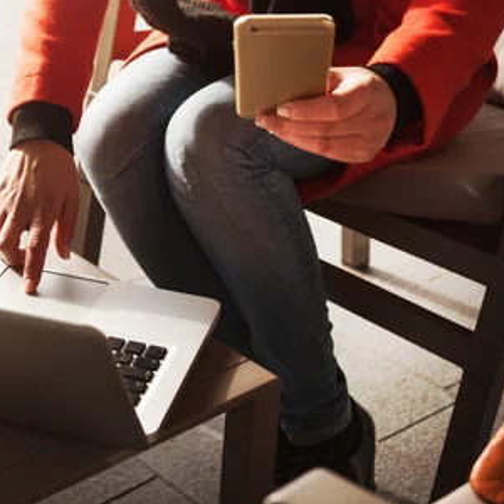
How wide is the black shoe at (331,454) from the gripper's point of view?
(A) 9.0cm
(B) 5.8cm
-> (A) 9.0cm
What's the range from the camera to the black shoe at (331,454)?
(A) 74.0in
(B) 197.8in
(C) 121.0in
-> (A) 74.0in
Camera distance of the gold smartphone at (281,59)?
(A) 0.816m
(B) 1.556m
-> (B) 1.556m
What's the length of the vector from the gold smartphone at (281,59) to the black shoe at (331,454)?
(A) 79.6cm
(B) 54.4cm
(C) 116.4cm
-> (B) 54.4cm
